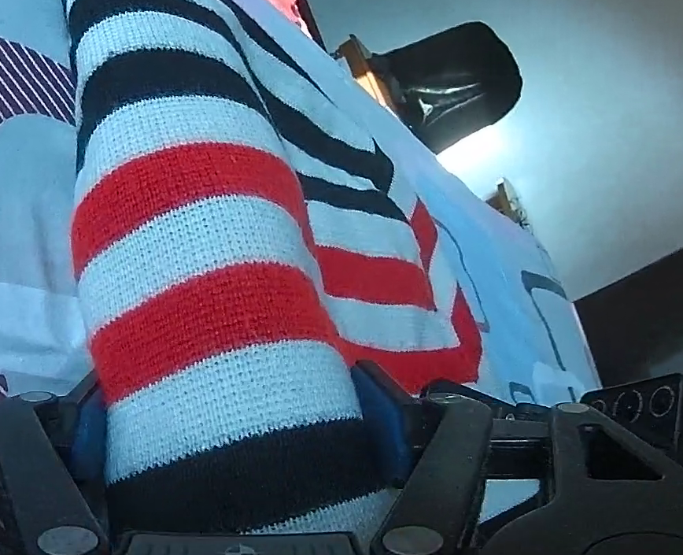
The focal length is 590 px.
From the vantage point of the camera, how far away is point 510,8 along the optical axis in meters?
2.756

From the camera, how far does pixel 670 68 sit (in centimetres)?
229.8

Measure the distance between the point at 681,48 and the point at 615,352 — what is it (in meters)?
1.472

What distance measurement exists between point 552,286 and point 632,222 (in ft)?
5.575

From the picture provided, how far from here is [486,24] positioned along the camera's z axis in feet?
9.250

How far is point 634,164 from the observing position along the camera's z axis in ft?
7.726

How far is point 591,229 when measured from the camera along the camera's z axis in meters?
2.428

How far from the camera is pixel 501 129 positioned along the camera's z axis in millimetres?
2699

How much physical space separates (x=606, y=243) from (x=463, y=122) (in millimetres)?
878

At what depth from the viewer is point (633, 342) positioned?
1.943 meters

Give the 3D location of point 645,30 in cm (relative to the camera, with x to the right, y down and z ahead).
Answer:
(150.4, -112.2, 236.8)

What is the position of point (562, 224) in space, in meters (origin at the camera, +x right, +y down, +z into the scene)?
(0.992, -0.217, 2.496)

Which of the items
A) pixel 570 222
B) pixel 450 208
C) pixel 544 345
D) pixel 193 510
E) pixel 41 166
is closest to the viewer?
pixel 193 510

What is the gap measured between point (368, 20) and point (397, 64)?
0.601 meters

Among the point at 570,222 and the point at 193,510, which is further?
the point at 570,222

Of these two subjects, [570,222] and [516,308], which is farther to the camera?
[570,222]

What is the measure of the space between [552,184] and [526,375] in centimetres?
217.2

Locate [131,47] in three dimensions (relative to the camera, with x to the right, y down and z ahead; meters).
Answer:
(-0.059, -0.066, 0.152)

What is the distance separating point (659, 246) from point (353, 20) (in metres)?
2.135

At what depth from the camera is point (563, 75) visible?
2.564 m

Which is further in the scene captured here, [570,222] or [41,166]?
[570,222]

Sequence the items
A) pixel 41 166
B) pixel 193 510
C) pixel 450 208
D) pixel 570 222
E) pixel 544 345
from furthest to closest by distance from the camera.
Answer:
pixel 570 222 > pixel 544 345 > pixel 450 208 > pixel 41 166 > pixel 193 510

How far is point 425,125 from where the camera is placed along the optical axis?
8.994ft
